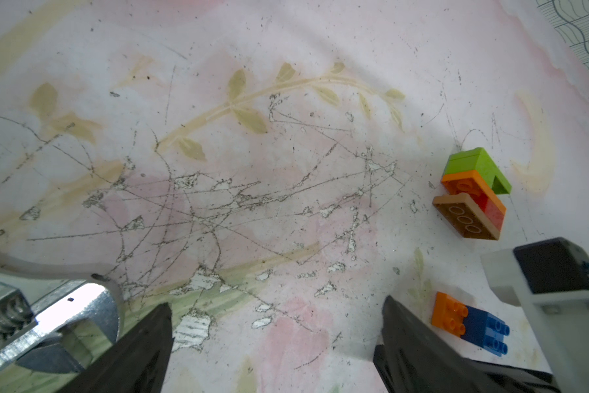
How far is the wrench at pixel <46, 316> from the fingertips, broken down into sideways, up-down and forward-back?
Left 11.2 cm, down 1.1 cm, forward 0.7 cm
